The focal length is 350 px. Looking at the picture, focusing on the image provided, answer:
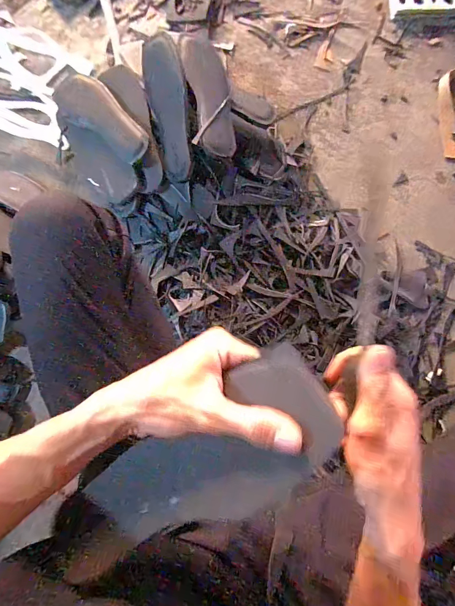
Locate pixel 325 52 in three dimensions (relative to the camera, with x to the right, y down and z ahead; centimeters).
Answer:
(21.5, -55.0, 77.1)

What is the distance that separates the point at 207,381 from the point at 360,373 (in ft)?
0.420

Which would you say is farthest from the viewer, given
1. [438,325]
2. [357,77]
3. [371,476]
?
[357,77]

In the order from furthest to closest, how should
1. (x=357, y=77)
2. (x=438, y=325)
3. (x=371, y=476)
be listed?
1. (x=357, y=77)
2. (x=438, y=325)
3. (x=371, y=476)

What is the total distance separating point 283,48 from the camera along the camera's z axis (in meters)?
0.782

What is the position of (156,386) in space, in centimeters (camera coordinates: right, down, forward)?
(-5.4, 6.3, 26.4)

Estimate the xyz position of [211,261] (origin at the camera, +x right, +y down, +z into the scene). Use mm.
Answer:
(-31, -78, 665)

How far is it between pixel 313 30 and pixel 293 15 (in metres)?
0.058

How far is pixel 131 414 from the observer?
0.261m

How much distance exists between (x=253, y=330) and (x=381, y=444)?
0.374 metres

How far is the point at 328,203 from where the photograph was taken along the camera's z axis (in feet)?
2.329

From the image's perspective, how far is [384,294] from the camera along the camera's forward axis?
665 millimetres

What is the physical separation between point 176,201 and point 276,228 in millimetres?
200

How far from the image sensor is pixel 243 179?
67.7 centimetres

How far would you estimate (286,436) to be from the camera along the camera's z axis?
24.5 centimetres

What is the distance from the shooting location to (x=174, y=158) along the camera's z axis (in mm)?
646

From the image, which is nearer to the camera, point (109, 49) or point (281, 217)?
point (281, 217)

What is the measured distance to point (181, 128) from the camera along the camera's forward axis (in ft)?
2.066

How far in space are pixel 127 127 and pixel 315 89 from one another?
427mm

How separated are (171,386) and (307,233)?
506mm

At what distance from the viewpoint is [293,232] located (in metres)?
0.685

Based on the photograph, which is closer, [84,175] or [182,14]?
[84,175]

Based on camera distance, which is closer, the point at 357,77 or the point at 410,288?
the point at 410,288
